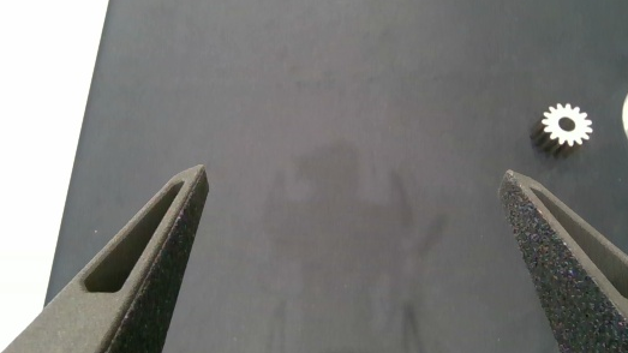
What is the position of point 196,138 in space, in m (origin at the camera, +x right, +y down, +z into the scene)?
(-0.116, -0.037, 0.390)

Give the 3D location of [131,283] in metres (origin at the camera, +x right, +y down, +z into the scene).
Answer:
(-0.036, 0.021, 0.077)

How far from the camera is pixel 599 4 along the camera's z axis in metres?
0.420

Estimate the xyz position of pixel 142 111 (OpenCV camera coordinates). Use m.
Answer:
(-0.176, -0.067, 0.406)

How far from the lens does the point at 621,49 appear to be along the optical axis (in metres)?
0.395

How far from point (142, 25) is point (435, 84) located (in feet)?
1.089

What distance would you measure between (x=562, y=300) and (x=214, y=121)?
355mm

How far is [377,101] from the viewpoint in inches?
15.42

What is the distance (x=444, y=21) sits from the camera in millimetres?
425

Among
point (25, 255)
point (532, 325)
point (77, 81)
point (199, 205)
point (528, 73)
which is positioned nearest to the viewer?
point (199, 205)

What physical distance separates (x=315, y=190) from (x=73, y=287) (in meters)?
0.289

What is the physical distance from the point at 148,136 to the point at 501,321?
36.4 cm

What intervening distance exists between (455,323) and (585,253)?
250 mm

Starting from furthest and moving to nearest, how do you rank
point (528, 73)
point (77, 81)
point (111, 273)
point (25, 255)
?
point (77, 81)
point (528, 73)
point (25, 255)
point (111, 273)

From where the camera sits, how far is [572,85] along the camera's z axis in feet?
1.253

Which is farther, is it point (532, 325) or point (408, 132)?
point (408, 132)

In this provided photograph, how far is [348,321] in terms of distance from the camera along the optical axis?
1.032ft

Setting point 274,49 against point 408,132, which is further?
point 274,49

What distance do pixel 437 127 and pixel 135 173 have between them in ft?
0.969

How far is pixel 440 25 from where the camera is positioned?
0.422m

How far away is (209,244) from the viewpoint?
0.347 metres

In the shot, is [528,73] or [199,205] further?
[528,73]

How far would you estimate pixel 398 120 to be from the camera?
381 millimetres
